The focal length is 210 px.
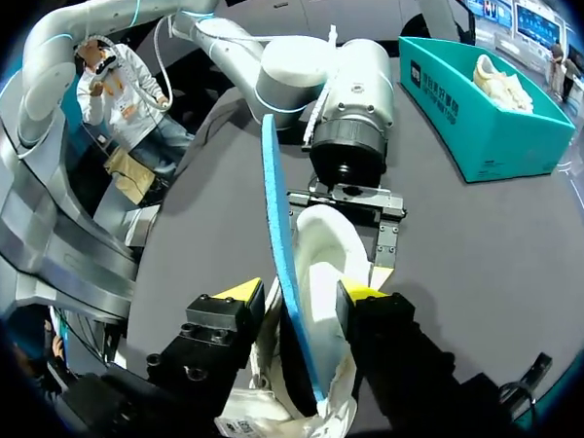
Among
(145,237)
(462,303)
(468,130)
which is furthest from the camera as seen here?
(145,237)

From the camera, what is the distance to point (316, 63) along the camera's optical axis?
0.223 m

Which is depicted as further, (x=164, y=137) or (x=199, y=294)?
(x=164, y=137)

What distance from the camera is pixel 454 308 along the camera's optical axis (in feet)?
0.546

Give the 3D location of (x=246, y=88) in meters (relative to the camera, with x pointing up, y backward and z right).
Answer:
(0.235, -0.313, -0.085)

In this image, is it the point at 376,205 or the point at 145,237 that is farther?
the point at 145,237

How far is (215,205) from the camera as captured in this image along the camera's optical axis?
0.362 m

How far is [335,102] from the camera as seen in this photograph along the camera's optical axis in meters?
0.216

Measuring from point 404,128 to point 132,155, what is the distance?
1.508 metres

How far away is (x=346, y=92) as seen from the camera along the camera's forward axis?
20.8 centimetres

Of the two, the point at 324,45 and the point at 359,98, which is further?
the point at 324,45

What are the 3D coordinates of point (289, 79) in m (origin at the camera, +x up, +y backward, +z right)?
(0.187, -0.232, -0.005)

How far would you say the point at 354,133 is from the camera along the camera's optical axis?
150mm

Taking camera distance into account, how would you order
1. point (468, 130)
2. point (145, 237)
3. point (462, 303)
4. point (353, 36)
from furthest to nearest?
point (353, 36), point (145, 237), point (468, 130), point (462, 303)

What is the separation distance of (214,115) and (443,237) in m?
0.704

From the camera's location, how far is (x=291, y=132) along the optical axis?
405mm

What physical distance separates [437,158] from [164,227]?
54.2cm

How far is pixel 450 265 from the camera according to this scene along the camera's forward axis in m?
0.193

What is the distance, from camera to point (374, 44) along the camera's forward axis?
0.745 ft

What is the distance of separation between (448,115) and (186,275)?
515 millimetres

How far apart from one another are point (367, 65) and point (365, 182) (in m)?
0.176

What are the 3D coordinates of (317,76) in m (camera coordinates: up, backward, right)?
(0.196, -0.234, 0.034)

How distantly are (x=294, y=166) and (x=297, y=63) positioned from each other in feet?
0.576
